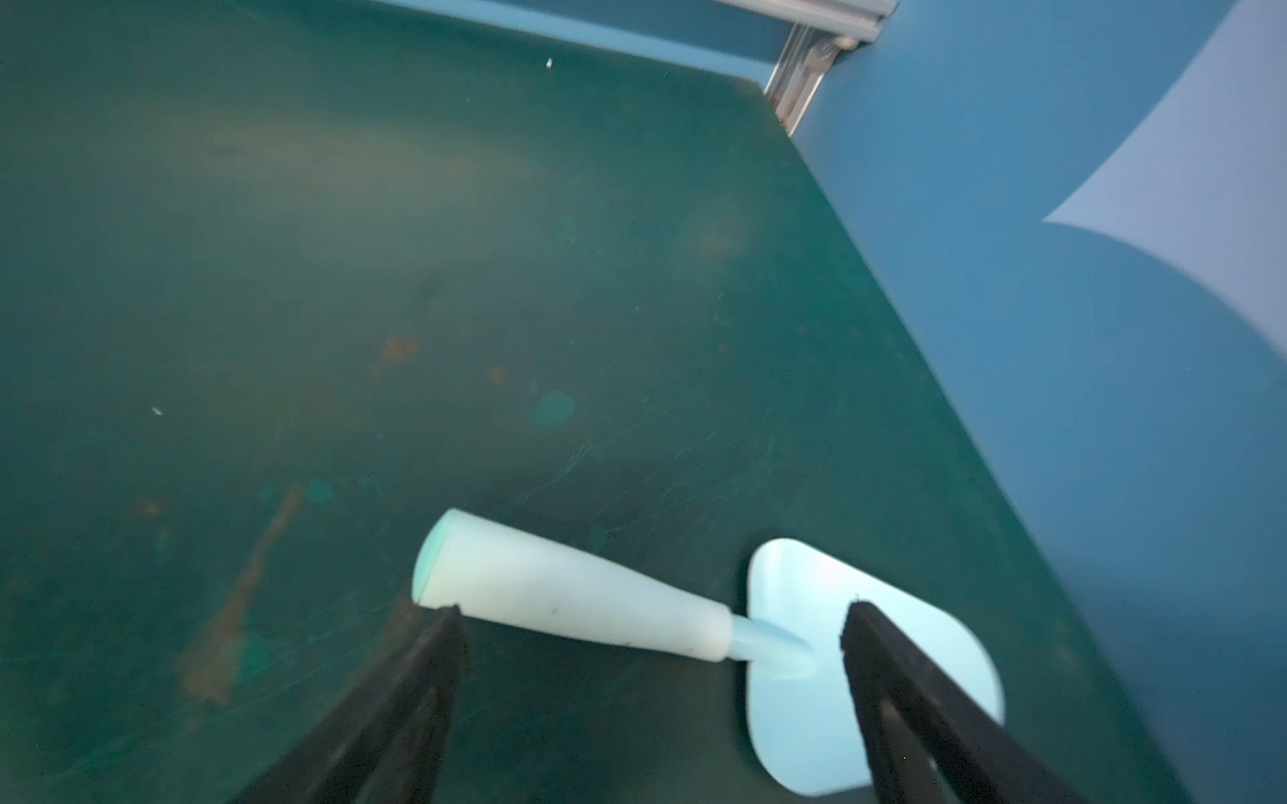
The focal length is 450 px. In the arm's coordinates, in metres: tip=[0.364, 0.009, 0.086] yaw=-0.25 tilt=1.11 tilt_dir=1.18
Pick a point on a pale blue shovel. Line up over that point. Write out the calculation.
Pale blue shovel: at (578, 591)
Going straight down, the gripper lands at: (585, 661)
Error right in the picture ≈ -0.007 m
Error up in the picture ≈ 0.016 m
Picture right, in the arm's axes = (cos(yaw), sin(yaw)) = (cos(-0.25), sin(-0.25)) = (0.969, -0.247)
Picture up, in the arm's axes = (-sin(yaw), cos(yaw)) = (0.247, 0.969)
Move = error right * picture right + error up * picture up = -0.007 * (0.969, -0.247) + 0.016 * (0.247, 0.969) = (-0.003, 0.017) m
New position = tip + move = (0.364, 0.009) + (-0.003, 0.017) = (0.361, 0.026) m
Length of the move = sqrt((-0.003)^2 + 0.017^2) = 0.017 m
Already lined up (within 0.02 m)? 0.017 < 0.02, so yes
